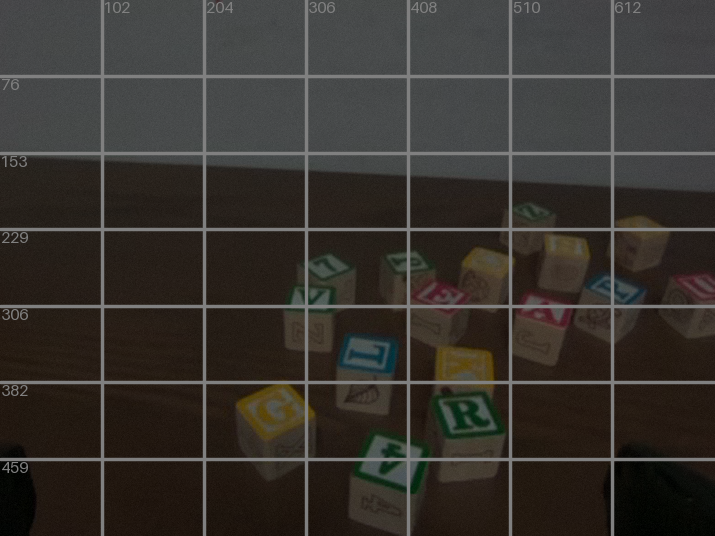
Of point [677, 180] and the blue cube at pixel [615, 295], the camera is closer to the blue cube at pixel [615, 295].
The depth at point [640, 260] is 46.5 cm.
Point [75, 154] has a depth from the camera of 64.6 cm.
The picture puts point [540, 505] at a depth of 28.6 cm.
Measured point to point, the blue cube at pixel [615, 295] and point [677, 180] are 28.2 cm apart.
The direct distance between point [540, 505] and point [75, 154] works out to 59.1 cm.
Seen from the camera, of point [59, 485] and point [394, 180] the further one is point [394, 180].
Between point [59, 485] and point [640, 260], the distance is 42.0 cm.
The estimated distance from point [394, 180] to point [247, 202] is 15.2 cm.
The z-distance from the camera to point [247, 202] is 55.3 cm.
